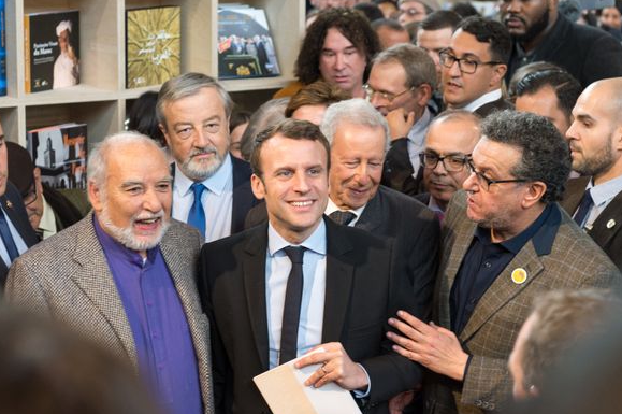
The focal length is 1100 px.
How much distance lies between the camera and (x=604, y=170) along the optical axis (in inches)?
142

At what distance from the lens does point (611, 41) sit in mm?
5589

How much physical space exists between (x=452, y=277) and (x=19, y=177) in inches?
69.0

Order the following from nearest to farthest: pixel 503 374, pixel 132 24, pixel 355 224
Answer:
pixel 503 374 < pixel 355 224 < pixel 132 24

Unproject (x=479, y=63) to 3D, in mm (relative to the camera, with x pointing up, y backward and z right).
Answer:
(640, -4926, 755)

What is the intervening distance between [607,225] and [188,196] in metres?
1.45

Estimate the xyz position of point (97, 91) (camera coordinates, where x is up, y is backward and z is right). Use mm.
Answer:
(509, -4839, -946)

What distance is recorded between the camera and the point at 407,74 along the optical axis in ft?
15.7

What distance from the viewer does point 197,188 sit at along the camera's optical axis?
12.7ft

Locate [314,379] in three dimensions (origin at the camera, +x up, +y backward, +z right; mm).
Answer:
(-435, -2771, 8)

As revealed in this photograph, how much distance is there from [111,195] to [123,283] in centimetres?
25

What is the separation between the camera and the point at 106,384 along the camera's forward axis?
685mm

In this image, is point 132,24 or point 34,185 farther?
point 132,24

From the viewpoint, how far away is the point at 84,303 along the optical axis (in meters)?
2.81

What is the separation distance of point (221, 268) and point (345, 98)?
154cm

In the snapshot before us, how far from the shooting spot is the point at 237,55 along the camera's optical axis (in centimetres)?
531

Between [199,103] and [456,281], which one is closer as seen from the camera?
[456,281]

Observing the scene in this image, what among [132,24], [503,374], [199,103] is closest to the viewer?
[503,374]

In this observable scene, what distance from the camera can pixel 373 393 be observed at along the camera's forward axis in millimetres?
2859

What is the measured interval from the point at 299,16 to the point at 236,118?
0.90 metres

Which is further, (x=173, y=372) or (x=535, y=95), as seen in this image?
(x=535, y=95)

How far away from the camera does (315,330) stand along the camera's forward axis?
2.89 meters

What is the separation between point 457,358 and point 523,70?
2132mm
